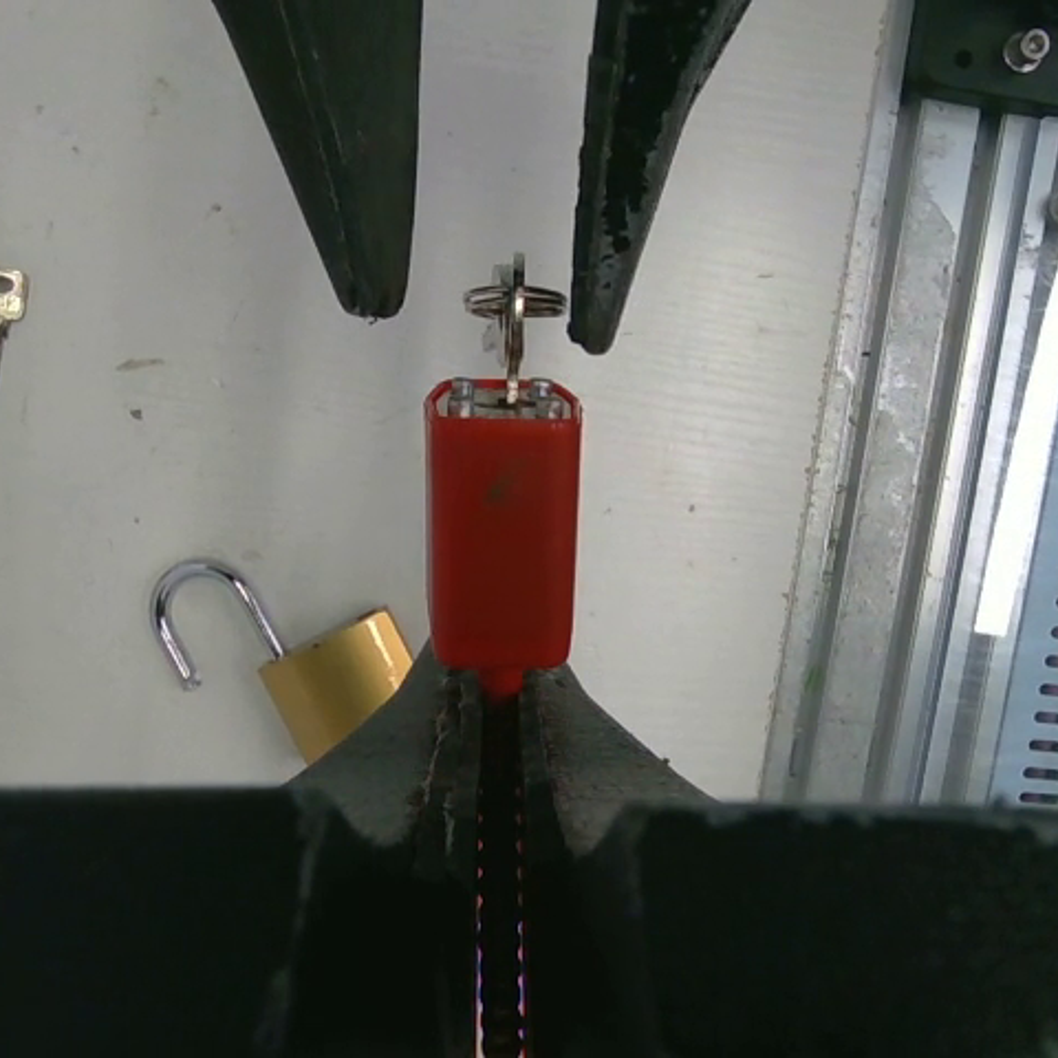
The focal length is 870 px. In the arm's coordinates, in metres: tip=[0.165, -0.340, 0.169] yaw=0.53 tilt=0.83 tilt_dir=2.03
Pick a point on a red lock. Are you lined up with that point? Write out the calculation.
Red lock: at (503, 461)
Going straight down, the gripper lands at: (473, 566)
Offset right in the image ≈ -0.003 m
Offset up in the image ≈ 0.029 m
Image right, in the arm's axes = (cos(yaw), sin(yaw)) = (cos(0.53), sin(0.53)) = (0.863, 0.506)
Image up, in the arm's axes = (-sin(yaw), cos(yaw)) = (-0.506, 0.863)
Move = offset right · image right + offset up · image up = -0.003 · (0.863, 0.506) + 0.029 · (-0.506, 0.863) = (-0.017, 0.024) m
New position = tip + move = (0.165, -0.340) + (-0.017, 0.024) = (0.148, -0.316) m
Distance to move = √((-0.017)² + 0.024²) = 0.029 m
Lined up (within 0.02 m)? 0.029 ≥ 0.02, so no
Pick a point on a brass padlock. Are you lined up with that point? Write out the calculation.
Brass padlock: at (327, 684)
Going straight down, the gripper lands at: (473, 566)
Offset right in the image ≈ -0.049 m
Offset up in the image ≈ -0.038 m
Image right, in the arm's axes = (cos(yaw), sin(yaw)) = (cos(0.53), sin(0.53)) = (0.863, 0.506)
Image up, in the arm's axes = (-sin(yaw), cos(yaw)) = (-0.506, 0.863)
Move = offset right · image right + offset up · image up = -0.049 · (0.863, 0.506) + (-0.038) · (-0.506, 0.863) = (-0.023, -0.058) m
New position = tip + move = (0.165, -0.340) + (-0.023, -0.058) = (0.142, -0.398) m
Distance to move = √((-0.023)² + (-0.058)²) = 0.062 m
Lined up (within 0.02 m)? 0.062 ≥ 0.02, so no
